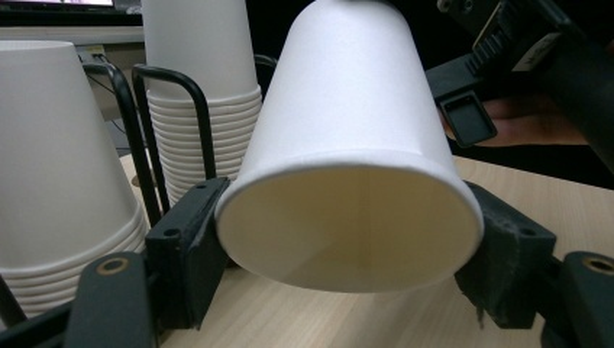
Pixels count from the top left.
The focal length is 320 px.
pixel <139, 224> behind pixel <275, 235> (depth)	10.1 cm.
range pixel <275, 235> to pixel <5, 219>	12.7 cm.
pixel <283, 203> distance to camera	6.5 cm.
